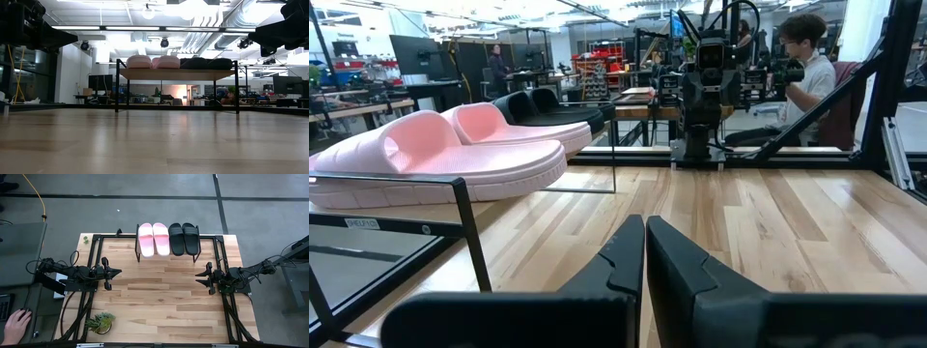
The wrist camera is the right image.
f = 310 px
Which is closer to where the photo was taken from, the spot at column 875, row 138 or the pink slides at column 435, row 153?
the pink slides at column 435, row 153
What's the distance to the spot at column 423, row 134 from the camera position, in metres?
0.289 m
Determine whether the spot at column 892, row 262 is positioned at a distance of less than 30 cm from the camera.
no
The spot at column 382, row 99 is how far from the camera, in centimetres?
334.8 cm
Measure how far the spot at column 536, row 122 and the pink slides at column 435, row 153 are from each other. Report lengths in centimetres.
17.1 cm
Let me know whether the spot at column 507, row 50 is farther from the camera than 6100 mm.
no
